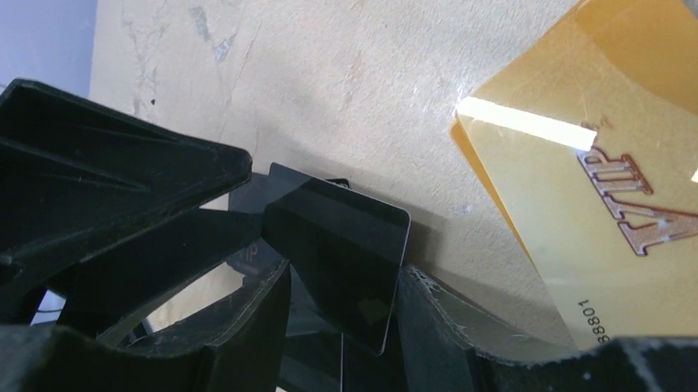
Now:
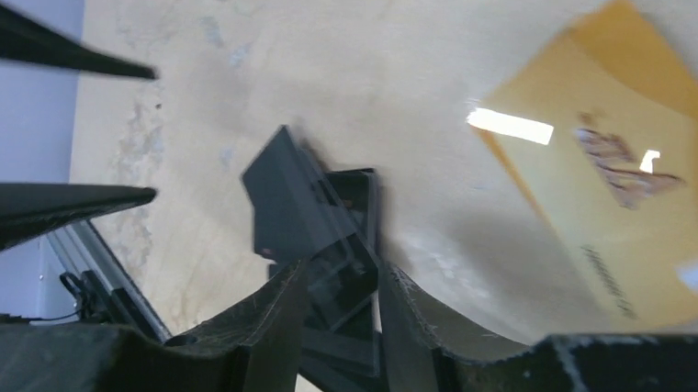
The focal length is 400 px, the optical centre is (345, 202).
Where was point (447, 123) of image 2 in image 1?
[426, 129]
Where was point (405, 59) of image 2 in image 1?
[384, 52]
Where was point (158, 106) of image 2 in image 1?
[153, 102]
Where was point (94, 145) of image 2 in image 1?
hidden
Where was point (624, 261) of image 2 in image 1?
[633, 328]
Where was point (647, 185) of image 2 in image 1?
[666, 226]
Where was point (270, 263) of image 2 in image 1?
[244, 277]
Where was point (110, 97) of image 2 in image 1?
[115, 91]
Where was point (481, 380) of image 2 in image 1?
on the gripper
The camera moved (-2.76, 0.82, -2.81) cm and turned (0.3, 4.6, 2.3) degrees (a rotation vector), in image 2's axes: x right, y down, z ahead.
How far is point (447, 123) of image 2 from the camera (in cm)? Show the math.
In image 1: (426, 129)
Lens distortion: small
Without the rotation = (426, 129) rotated by (-0.3, -4.6, -2.3) degrees = (390, 130)
Parallax in x = 390 - 447 = -57 px
Pixels from centre = 390 - 345 = 45 px
Depth = (focal length * move right - pixels from centre * move ahead) / parallax = (400 * (-2.76) - 45 * (-2.81)) / (-57) = (-1104 - (-126.45)) / (-57) = -977.55 / (-57) = 17.1 cm
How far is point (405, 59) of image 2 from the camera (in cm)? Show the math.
In image 1: (384, 52)
Lens distortion: small
Without the rotation = (384, 52) rotated by (-0.3, -4.6, -2.3) degrees = (346, 54)
Parallax in x = 346 - 405 = -59 px
Pixels from centre = 346 - 345 = 1 px
Depth = (focal length * move right - pixels from centre * move ahead) / parallax = (400 * (-2.76) - 1 * (-2.81)) / (-59) = (-1104 - (-2.81)) / (-59) = -1101.19 / (-59) = 18.7 cm
